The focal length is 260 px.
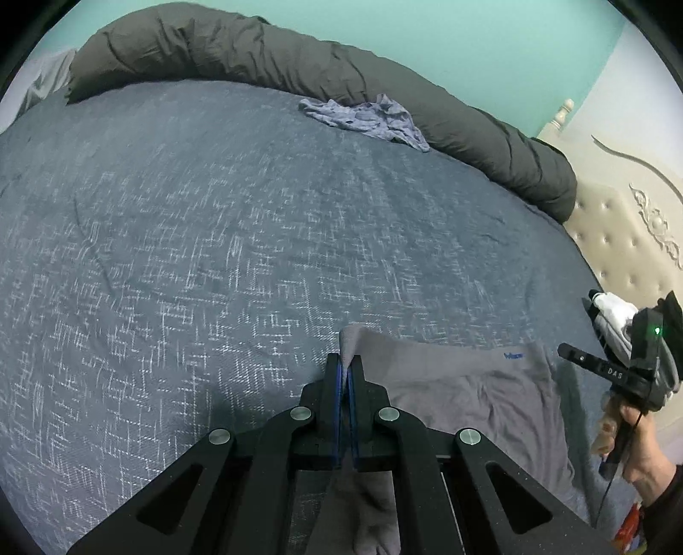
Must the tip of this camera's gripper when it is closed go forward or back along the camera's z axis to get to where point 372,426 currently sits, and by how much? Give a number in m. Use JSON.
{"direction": "back", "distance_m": 0.057}

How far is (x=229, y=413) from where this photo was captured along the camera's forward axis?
12.9 cm

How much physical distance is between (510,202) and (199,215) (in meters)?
0.818

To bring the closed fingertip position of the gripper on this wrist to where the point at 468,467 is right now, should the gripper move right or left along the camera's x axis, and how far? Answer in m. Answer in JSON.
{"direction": "right", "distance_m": 0.033}

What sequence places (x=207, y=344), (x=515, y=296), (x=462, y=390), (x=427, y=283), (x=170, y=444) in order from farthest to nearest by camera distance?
(x=515, y=296)
(x=427, y=283)
(x=462, y=390)
(x=207, y=344)
(x=170, y=444)

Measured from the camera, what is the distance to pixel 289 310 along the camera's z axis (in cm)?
18.5

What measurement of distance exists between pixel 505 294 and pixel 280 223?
315mm

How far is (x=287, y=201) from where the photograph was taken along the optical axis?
0.254 meters

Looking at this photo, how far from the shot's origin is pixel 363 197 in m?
0.318

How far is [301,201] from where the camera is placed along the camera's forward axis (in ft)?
0.859

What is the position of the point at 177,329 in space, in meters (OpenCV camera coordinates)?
(-0.105, 0.024, 0.142)

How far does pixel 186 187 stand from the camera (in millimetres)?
211

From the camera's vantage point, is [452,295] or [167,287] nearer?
[167,287]

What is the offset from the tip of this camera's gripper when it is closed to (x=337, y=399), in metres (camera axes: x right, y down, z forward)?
(-0.002, 0.004, -0.043)

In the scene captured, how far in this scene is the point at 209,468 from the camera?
0.050 meters

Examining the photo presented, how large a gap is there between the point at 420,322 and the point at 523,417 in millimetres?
161

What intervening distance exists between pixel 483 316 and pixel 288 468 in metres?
0.285

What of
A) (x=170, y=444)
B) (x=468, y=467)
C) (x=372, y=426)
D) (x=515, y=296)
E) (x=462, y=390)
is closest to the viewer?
(x=468, y=467)

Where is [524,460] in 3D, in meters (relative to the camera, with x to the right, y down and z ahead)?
(0.181, 0.169, 0.172)

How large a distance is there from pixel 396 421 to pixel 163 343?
0.141m

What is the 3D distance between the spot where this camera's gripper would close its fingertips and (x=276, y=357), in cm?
5.3

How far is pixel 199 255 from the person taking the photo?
0.585 feet

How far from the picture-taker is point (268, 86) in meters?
0.448

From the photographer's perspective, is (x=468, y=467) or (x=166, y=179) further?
(x=166, y=179)

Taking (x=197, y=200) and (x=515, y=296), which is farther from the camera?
(x=515, y=296)

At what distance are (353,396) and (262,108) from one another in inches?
19.68

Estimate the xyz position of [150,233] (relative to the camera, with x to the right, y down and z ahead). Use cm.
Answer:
(-15.7, -4.7, 16.8)
